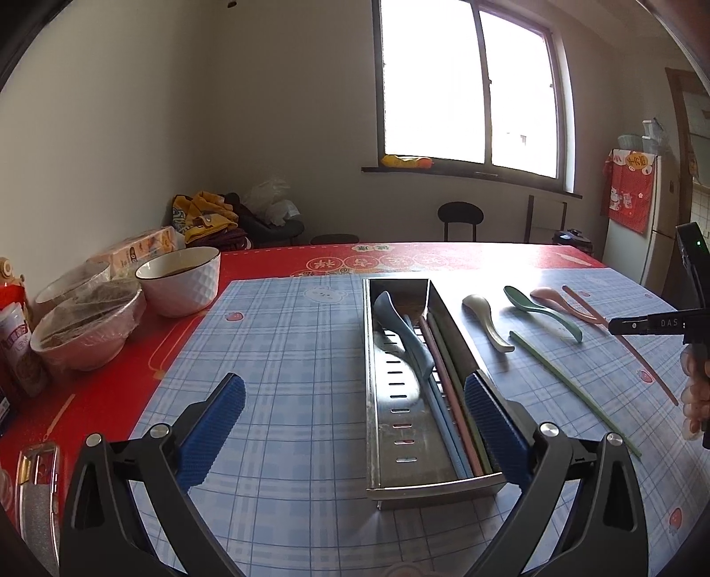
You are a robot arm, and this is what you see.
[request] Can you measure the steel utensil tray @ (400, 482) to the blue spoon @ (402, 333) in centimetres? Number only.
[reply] 15.8
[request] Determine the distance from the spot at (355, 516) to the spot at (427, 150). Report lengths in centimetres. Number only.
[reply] 159.3
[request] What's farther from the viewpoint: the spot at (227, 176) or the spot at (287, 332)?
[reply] spot at (227, 176)
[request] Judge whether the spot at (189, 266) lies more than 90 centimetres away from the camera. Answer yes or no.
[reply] No
